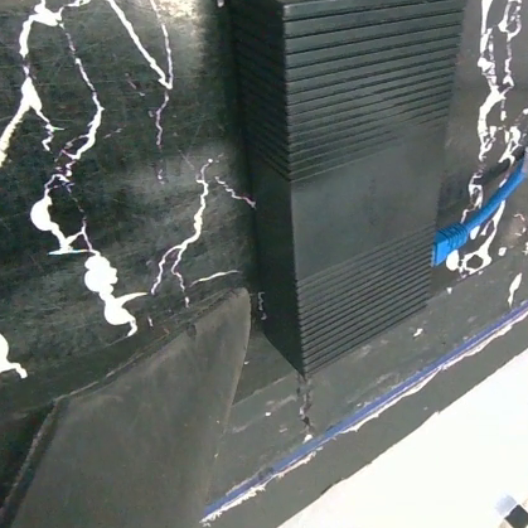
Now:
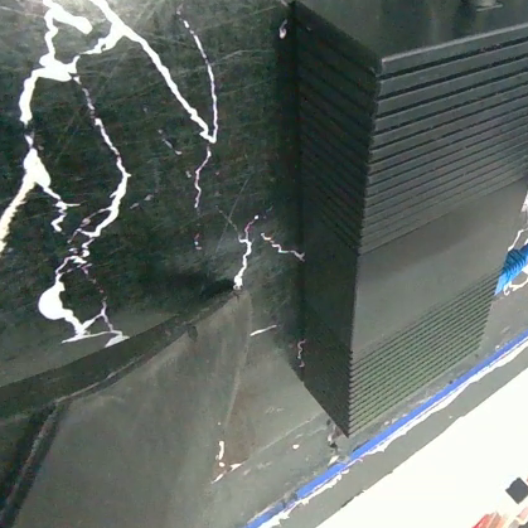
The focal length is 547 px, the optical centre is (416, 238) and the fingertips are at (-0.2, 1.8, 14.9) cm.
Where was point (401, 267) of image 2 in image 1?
[332, 202]
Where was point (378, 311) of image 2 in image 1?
[316, 244]
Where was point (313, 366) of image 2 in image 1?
[272, 315]
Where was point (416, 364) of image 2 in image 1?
[364, 309]
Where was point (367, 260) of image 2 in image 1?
[298, 188]
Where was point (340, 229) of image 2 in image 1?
[275, 162]
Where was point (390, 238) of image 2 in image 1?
[317, 171]
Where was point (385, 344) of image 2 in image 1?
[328, 280]
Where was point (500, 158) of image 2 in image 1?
[410, 109]
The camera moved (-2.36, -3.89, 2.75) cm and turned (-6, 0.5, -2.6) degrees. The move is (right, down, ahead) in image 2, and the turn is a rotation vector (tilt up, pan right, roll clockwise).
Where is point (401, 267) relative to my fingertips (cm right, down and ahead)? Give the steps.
Match in image 1: (332, 202)
Lens distortion: small
Without the rotation = (332, 202) rotated by (6, -0.5, 2.6) degrees = (329, 140)
Disparity in y = 140 − 267 = -127 px
Pixels from centre = 140 − 238 = -98 px
Depth = (focal length × move down − pixels from centre × move ahead) ÷ disparity = (547 × (-3.89) − (-98) × 2.75) ÷ (-127) = (-2127.83 − (-269.5)) ÷ (-127) = -1858.33 ÷ (-127) = 14.6 cm
Right of the camera = (x − centre x) × depth ÷ focal length = (401 − 416) × 14.6 ÷ 547 = -0.4 cm
Down from the camera = (y − centre y) × depth ÷ focal length = (267 − 238) × 14.6 ÷ 547 = 0.8 cm
From the fingertips = (right, down, depth) − fingertips = (-0.4, 0.8, 14.6) − (-0.2, 1.8, 14.9) = (-0.2, -1.0, -0.3) cm
If I closed now, would that point be between the fingertips? maybe
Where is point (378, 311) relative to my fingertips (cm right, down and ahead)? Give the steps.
Match in image 1: (316, 244)
Lens distortion: small
Without the rotation = (316, 244) rotated by (6, -0.5, 2.6) degrees = (312, 182)
Disparity in y = 182 − 311 = -129 px
Pixels from centre = 182 − 238 = -56 px
Depth = (focal length × move down − pixels from centre × move ahead) ÷ disparity = (547 × (-3.89) − (-56) × 2.75) ÷ (-129) = (-2127.83 − (-154)) ÷ (-129) = -1973.83 ÷ (-129) = 15.3 cm
Right of the camera = (x − centre x) × depth ÷ focal length = (378 − 416) × 15.3 ÷ 547 = -1.1 cm
Down from the camera = (y − centre y) × depth ÷ focal length = (311 − 238) × 15.3 ÷ 547 = 2.0 cm
From the fingertips = (right, down, depth) − fingertips = (-1.1, 2.0, 15.3) − (-0.2, 1.8, 14.9) = (-0.9, 0.2, 0.4) cm
If I closed now, would that point be between the fingertips? yes
